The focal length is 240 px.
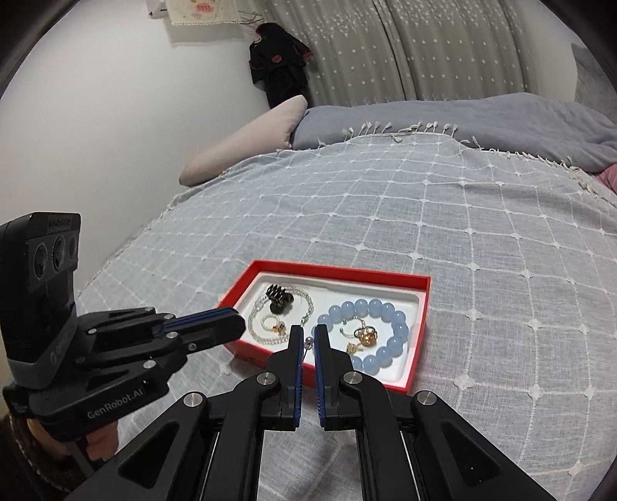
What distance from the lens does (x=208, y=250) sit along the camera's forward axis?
1.416 feet

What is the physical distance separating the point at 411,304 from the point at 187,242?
496 mm

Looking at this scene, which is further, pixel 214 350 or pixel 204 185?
pixel 204 185

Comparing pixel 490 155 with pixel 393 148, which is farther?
pixel 393 148

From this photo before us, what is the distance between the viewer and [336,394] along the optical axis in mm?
74

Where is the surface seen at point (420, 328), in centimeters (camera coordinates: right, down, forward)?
(7.4, 3.7, 14.2)

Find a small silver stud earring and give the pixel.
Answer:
(308, 342)

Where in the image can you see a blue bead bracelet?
(385, 308)

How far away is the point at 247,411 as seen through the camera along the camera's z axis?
0.062 meters

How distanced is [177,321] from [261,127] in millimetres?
960

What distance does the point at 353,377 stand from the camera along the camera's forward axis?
3.10 inches

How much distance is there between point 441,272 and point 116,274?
2.571 feet

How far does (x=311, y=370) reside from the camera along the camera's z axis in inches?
5.68

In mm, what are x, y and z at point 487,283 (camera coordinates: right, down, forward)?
(189, 13, 201)

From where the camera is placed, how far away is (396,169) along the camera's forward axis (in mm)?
459

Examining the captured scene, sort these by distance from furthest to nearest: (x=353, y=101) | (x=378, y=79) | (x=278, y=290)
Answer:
(x=353, y=101), (x=378, y=79), (x=278, y=290)

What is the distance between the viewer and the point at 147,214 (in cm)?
121.5

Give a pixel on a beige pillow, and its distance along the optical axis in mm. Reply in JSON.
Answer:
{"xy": [246, 142], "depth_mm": 836}

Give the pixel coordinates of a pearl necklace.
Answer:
(258, 320)

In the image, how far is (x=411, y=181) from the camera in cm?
40.0

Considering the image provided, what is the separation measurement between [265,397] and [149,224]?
0.941 m
